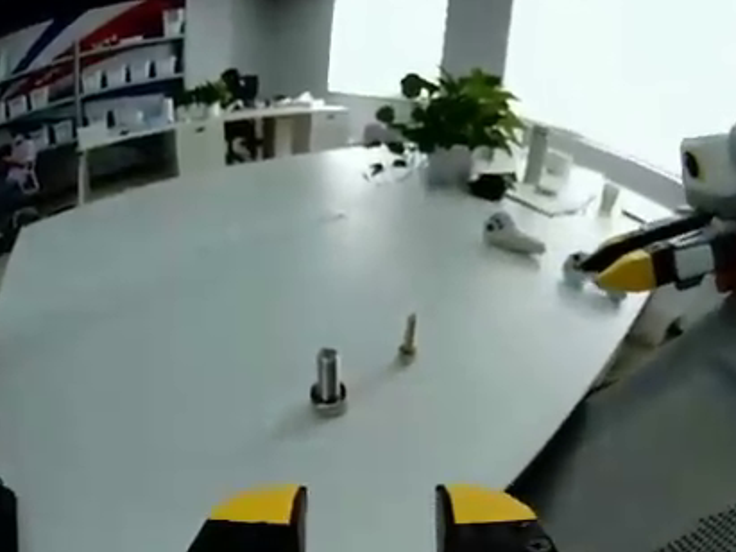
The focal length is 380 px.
farther from viewpoint the thicker stud at (328, 379) vs the spot at pixel (414, 543): the thicker stud at (328, 379)
the slimmer stud at (407, 336) depth: 17in
depth excess of the spot at pixel (101, 49) over the white desk at (162, 312): 125in
